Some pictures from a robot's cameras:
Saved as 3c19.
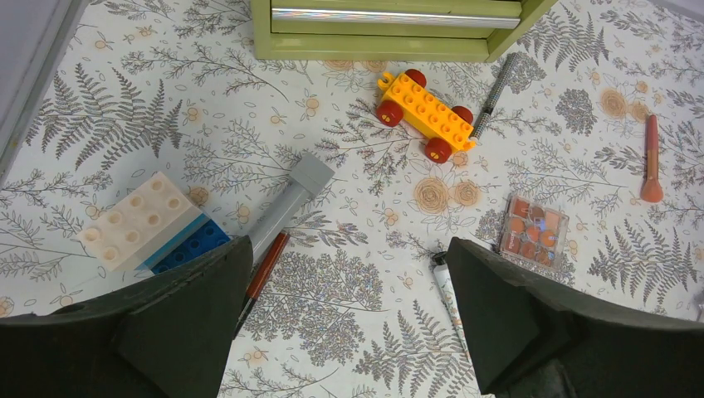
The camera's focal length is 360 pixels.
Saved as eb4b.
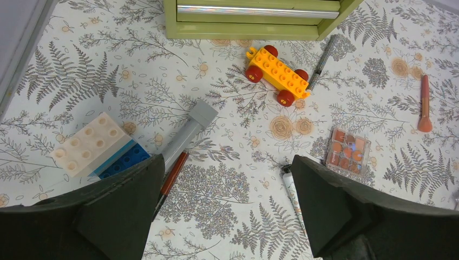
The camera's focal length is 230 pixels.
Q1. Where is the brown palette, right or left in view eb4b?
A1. right

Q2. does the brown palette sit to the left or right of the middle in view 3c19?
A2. right

